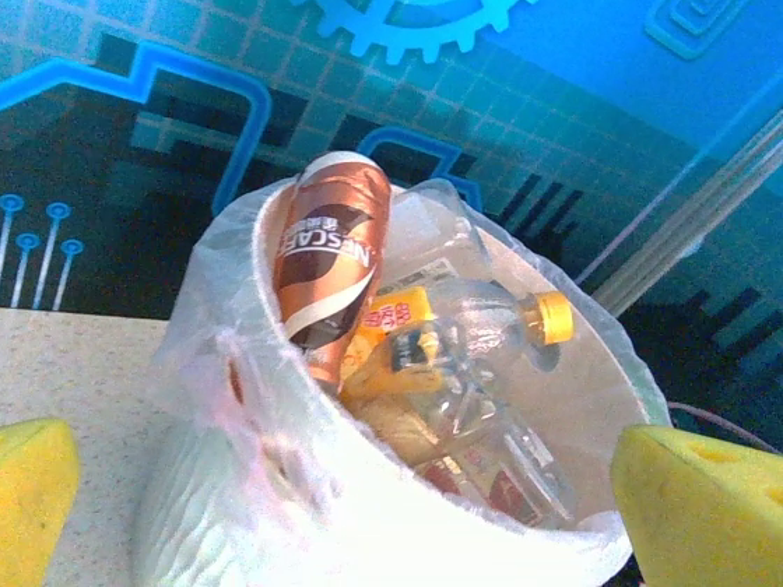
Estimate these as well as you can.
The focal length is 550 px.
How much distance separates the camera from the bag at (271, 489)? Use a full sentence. Seen from the camera, the bag lies at a depth of 215 mm.
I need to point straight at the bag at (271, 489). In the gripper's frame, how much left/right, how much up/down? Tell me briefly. Move 28 mm left and 110 mm down.
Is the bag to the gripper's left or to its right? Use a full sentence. To bring the tool in line with the bag, nudge it left.
